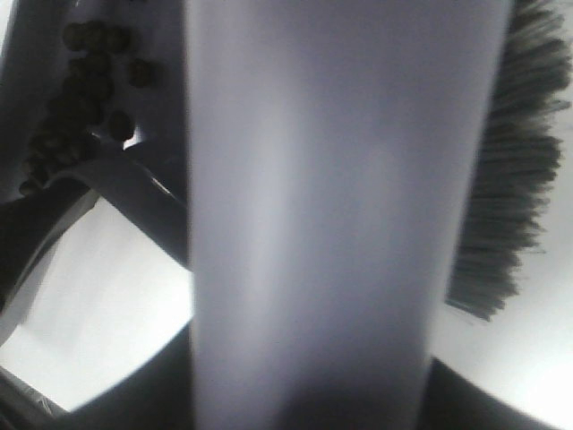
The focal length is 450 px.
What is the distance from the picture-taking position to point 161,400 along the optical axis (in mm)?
67

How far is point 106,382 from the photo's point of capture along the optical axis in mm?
204

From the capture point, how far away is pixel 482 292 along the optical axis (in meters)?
0.130

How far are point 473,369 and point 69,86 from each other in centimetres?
16.4

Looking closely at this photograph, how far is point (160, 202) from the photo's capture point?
15.2 centimetres

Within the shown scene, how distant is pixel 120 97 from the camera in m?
0.159

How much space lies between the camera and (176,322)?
0.583 ft

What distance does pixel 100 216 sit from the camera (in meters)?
0.172

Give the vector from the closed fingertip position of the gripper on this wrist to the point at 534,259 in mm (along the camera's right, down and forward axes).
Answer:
(66, -15, 2)

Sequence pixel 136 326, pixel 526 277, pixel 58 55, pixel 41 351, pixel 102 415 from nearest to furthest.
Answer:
pixel 102 415
pixel 526 277
pixel 58 55
pixel 136 326
pixel 41 351

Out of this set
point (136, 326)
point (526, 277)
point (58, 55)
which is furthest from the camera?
point (136, 326)

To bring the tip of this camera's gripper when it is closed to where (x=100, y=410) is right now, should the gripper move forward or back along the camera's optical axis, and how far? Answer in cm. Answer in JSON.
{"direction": "back", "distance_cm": 5.7}

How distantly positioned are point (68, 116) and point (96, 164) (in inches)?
0.84

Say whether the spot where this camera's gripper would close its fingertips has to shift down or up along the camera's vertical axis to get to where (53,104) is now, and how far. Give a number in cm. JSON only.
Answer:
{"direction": "up", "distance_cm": 6.6}

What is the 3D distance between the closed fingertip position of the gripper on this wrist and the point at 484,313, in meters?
0.059

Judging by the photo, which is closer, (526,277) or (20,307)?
(526,277)

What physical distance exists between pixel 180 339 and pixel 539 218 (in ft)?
0.310

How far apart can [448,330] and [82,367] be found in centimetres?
16.3

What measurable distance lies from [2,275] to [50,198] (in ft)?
0.115

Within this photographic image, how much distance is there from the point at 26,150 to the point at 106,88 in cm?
4.2

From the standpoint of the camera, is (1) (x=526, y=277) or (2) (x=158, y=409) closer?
(2) (x=158, y=409)

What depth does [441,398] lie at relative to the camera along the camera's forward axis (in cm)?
6.8

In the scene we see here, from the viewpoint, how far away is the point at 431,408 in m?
0.065

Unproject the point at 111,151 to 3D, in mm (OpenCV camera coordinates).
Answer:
(-64, -17, 164)

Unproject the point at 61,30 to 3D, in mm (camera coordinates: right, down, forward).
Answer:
(-77, -57, 154)

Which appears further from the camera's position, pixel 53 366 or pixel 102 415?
pixel 53 366

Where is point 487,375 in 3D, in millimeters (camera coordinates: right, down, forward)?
(62, 54, 139)
